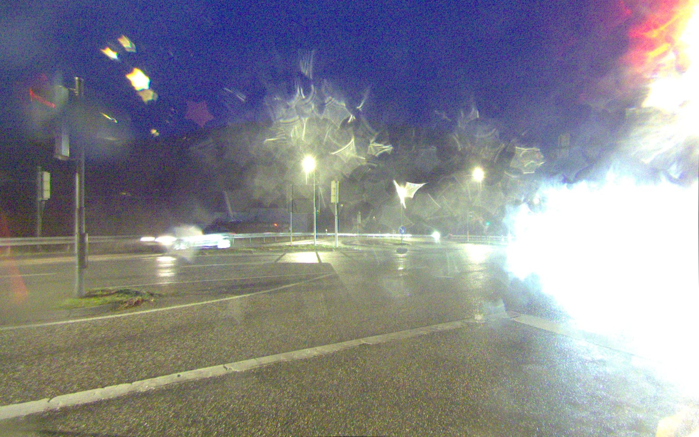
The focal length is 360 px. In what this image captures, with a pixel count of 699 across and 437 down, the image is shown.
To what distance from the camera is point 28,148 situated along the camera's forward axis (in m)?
5.90

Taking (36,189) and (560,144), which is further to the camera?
(560,144)

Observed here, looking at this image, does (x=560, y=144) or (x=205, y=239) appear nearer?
(x=205, y=239)

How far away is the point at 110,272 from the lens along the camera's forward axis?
30.1ft

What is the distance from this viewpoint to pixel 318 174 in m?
19.9

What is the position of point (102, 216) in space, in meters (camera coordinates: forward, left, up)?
(21.17, 14.73, 0.25)

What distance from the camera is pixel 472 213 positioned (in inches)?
1363

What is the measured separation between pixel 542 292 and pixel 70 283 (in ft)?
30.5

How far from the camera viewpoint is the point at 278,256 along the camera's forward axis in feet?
44.7

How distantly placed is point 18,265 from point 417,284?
11.5m

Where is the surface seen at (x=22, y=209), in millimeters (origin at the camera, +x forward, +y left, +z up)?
(19379, 17825, 582)

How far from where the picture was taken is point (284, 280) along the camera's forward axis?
330 inches

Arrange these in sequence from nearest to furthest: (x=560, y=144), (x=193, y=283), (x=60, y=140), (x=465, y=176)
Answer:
(x=60, y=140)
(x=193, y=283)
(x=560, y=144)
(x=465, y=176)

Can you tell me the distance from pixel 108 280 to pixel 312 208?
41.0 ft

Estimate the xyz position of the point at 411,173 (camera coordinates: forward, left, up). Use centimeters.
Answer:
(2518, -418, 320)

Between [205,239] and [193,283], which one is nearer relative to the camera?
[193,283]

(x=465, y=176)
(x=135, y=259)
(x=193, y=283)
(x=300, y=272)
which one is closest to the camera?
(x=193, y=283)

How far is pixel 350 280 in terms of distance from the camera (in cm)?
851

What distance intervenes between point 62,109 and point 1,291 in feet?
10.2

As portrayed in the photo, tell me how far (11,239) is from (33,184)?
252cm

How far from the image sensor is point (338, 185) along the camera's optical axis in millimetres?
19253

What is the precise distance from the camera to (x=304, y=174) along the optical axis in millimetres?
19521

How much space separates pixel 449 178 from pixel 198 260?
91.2 ft
